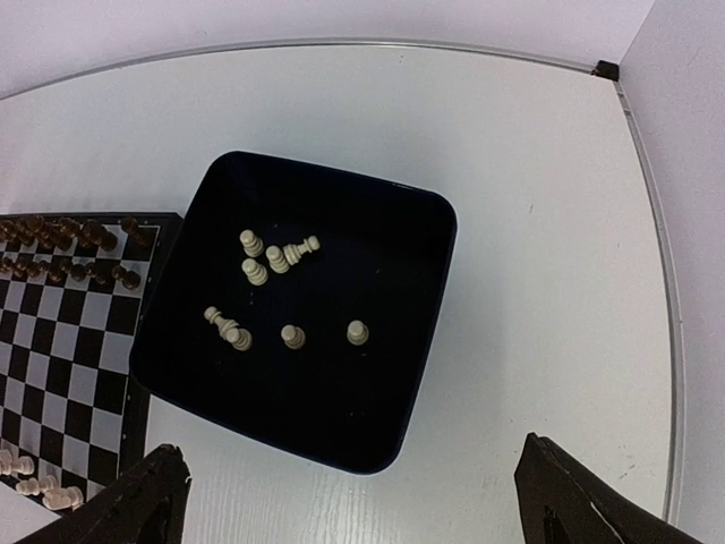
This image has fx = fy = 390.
- the dark blue tray at <331, 401> separation from fingertips: 177 mm.
- the white pawn at <255, 271> separation from fingertips: 208 mm.
- the board at <74, 413> separation from fingertips: 292 mm.
